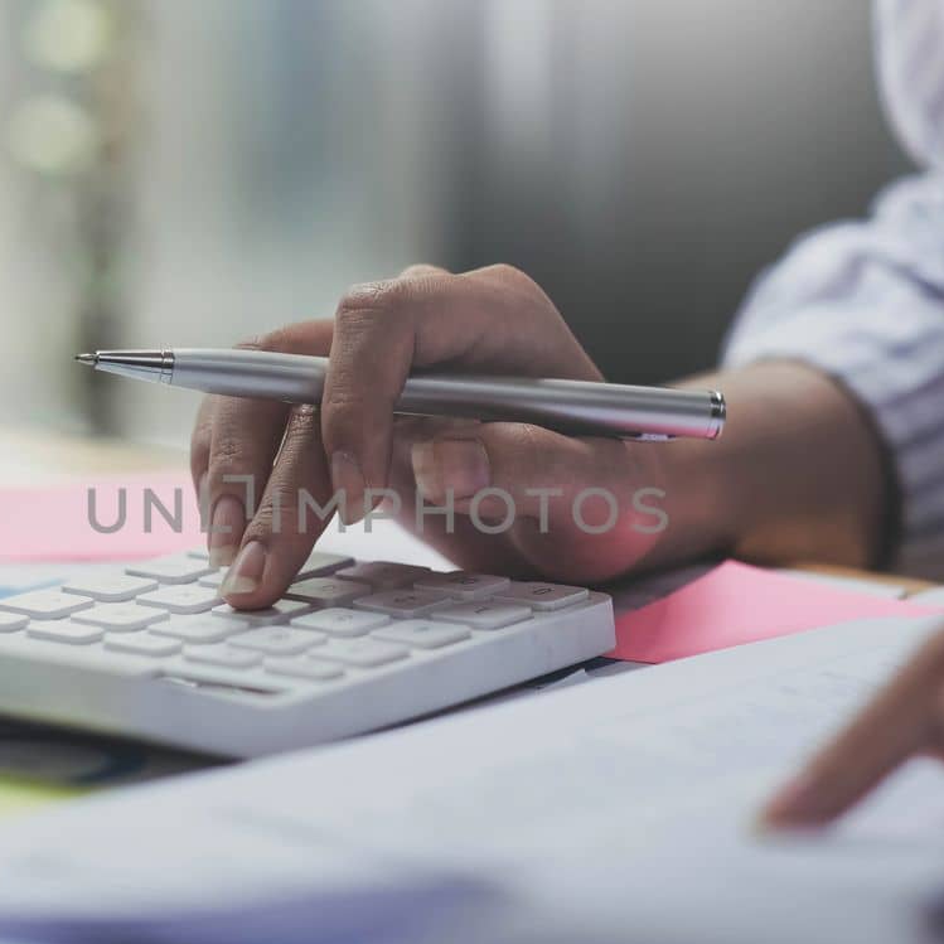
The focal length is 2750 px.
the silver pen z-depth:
64.8 cm.
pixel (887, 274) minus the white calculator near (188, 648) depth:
30.1 cm.
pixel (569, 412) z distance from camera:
65.0 cm.
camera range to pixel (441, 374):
65.7 cm.
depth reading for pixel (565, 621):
59.6 cm.
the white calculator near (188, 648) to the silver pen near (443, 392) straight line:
12.5 cm.
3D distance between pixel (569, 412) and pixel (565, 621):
7.2 cm.
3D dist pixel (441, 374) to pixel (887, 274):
24.3 cm.
